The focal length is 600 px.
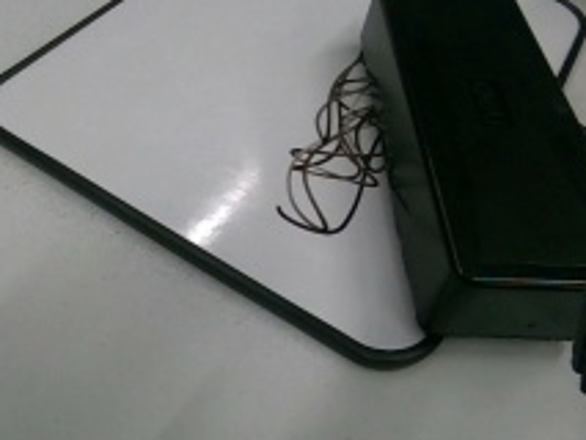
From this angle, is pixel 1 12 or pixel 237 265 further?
pixel 1 12

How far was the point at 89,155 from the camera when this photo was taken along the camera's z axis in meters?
0.180

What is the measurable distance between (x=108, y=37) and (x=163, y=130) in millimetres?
54

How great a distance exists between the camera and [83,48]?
0.211 meters

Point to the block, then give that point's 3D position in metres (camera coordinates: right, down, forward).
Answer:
(488, 147), at (0.051, -0.019, 0.163)

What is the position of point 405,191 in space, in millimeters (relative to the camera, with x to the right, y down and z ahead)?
(31, -8, 170)

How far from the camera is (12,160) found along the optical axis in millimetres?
177

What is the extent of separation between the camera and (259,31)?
0.231 m

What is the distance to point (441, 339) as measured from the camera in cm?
16.0

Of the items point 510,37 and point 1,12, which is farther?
point 1,12

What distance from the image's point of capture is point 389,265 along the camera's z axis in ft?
0.563

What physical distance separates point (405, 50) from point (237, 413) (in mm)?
116

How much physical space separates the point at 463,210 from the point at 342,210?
0.043 m

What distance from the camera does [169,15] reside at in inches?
9.05

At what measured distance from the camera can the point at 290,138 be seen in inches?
7.77

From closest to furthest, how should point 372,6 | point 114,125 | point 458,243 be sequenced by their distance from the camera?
1. point 458,243
2. point 114,125
3. point 372,6

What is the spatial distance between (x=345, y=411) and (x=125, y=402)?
0.053 m

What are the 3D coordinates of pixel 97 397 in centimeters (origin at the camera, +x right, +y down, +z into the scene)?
(-4.7, 4.3, 13.9)
